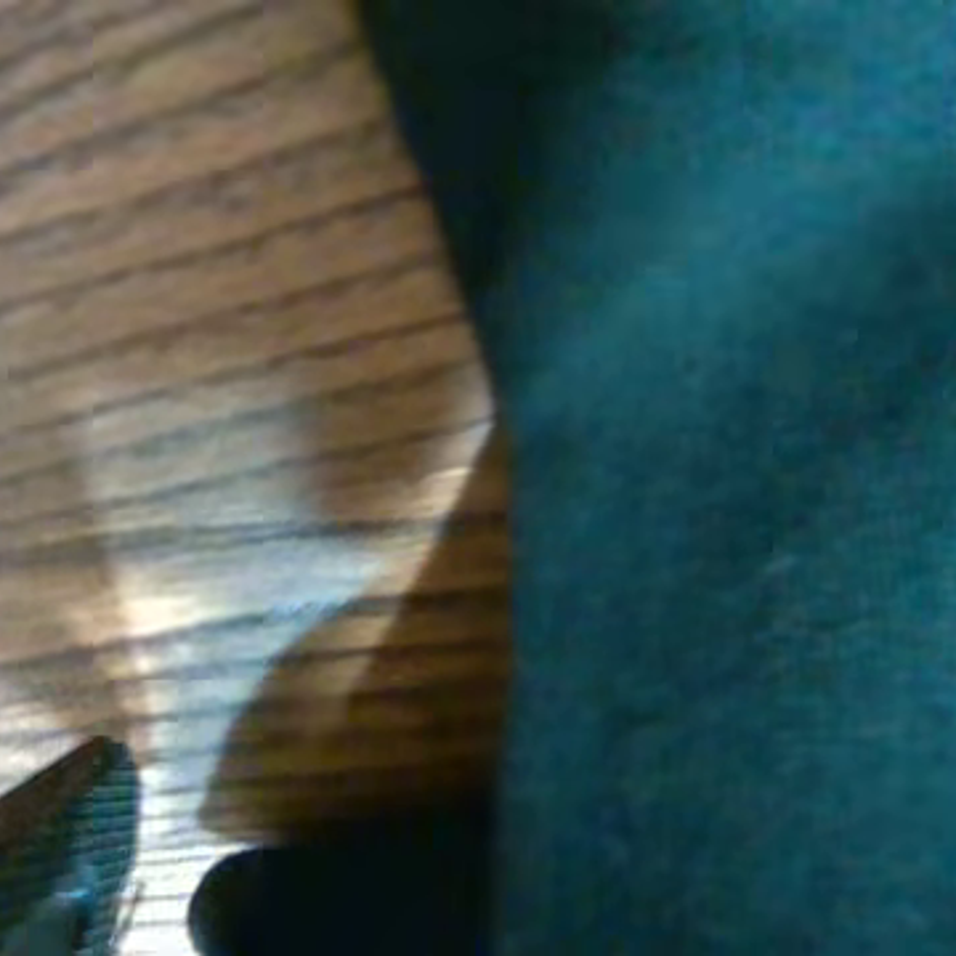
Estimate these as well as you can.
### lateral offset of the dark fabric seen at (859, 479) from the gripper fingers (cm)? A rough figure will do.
right by 3

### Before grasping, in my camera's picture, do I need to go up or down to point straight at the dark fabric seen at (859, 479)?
up

